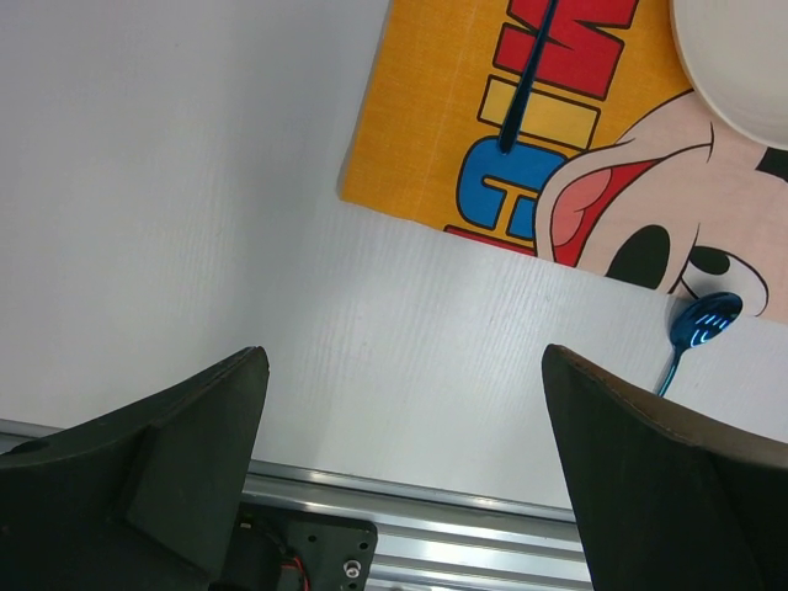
* **fingertips to the orange Mickey Mouse placemat at [624, 184] along approach axis (millimetres):** 177
* **L/R offset to the thin blue utensil at [512, 122] (millimetres):** 66 right
* **tool tip to the thin blue utensil at [512, 122] along axis (millimetres):** 191
* **jaw tip to the blue spoon at [709, 314] distance (millimetres):** 276
